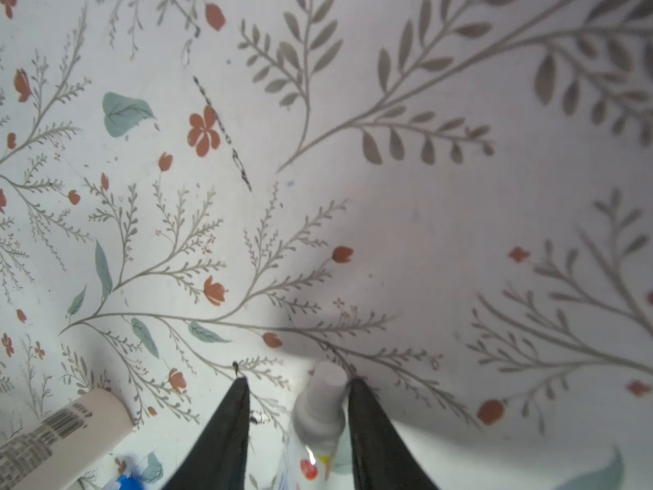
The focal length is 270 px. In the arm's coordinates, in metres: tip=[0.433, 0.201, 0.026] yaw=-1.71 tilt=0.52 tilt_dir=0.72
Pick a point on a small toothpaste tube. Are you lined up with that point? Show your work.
Small toothpaste tube: pixel (320, 410)
Going straight down, the gripper lands at: (305, 388)
Gap right in the image ≈ 0.006 m
Gap up in the image ≈ -0.005 m
Image right, in the arm's axes = (cos(yaw), sin(yaw)) = (cos(-1.71), sin(-1.71)) = (-0.139, -0.990)
Image up, in the arm's axes = (-sin(yaw), cos(yaw)) = (0.990, -0.139)
Move = gap right · image right + gap up · image up = 0.006 · (-0.139, -0.990) + (-0.005) · (0.990, -0.139) = (-0.006, -0.005) m
Target = tip + move = (0.433, 0.201) + (-0.006, -0.005) = (0.427, 0.196) m
Distance to move = √((-0.006)² + (-0.005)²) = 0.008 m
Lined up (within 0.02 m)? 0.008 < 0.02, so yes
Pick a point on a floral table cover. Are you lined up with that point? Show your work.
Floral table cover: pixel (419, 212)
Going straight down, the gripper lands at: (305, 388)
Gap right in the image ≈ 0.034 m
Gap up in the image ≈ 0.059 m
Image right, in the arm's axes = (cos(yaw), sin(yaw)) = (cos(-1.71), sin(-1.71)) = (-0.139, -0.990)
Image up, in the arm's axes = (-sin(yaw), cos(yaw)) = (0.990, -0.139)
Move = gap right · image right + gap up · image up = 0.034 · (-0.139, -0.990) + 0.059 · (0.990, -0.139) = (0.054, -0.042) m
Target = tip + move = (0.433, 0.201) + (0.054, -0.042) = (0.487, 0.159) m
Distance to move = √(0.054² + (-0.042)²) = 0.068 m
Lined up (within 0.02 m)? 0.068 ≥ 0.02, so no
